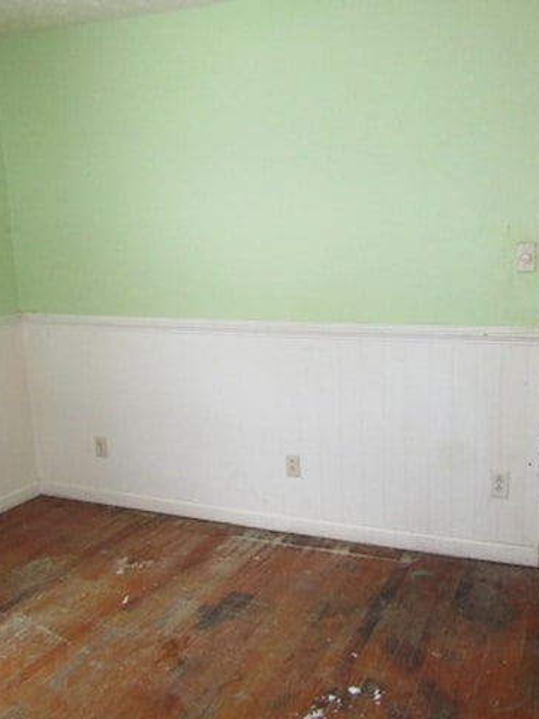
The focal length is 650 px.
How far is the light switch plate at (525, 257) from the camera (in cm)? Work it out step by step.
Opposite edges: (525, 241), (525, 273)
Physical size ≈ 12.4 cm
Size in pixels = 273 - 241 = 32 px
Depth = focal length * physical size / size in pixels = 650 * 12.4 / 32 = 251.9 cm
